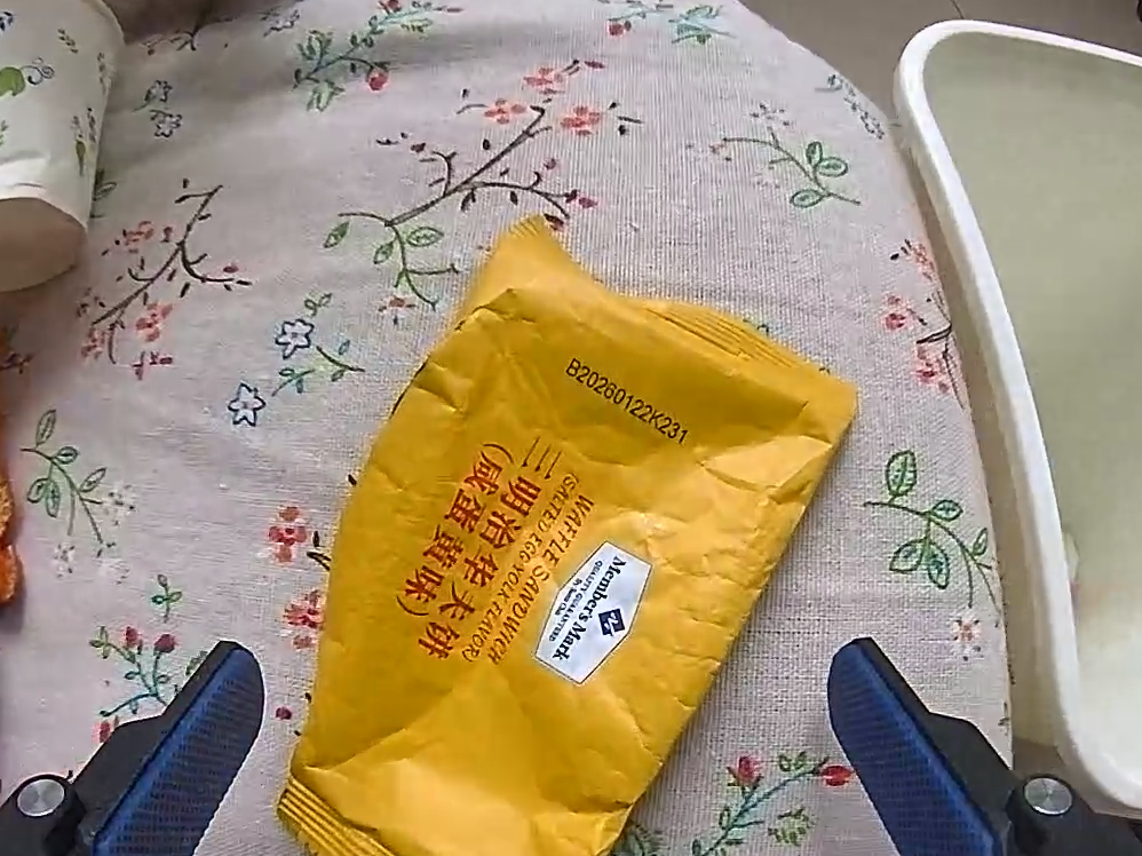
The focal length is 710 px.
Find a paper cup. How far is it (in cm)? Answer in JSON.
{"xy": [6, 56], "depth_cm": 11.7}
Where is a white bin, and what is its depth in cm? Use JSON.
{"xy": [1105, 413], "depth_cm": 30.2}
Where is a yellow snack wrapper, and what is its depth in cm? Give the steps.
Pixel: (578, 500)
Endpoints: (348, 503), (699, 701)
Size in the image = √((699 − 348)² + (701 − 503)²) = 403 px
True size ≈ 6.9 cm
Distance = focal length × true size ÷ size in the image = 710 × 6.9 ÷ 403 = 12.2 cm
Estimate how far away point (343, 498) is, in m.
0.138
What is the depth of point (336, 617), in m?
0.121
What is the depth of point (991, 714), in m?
0.118
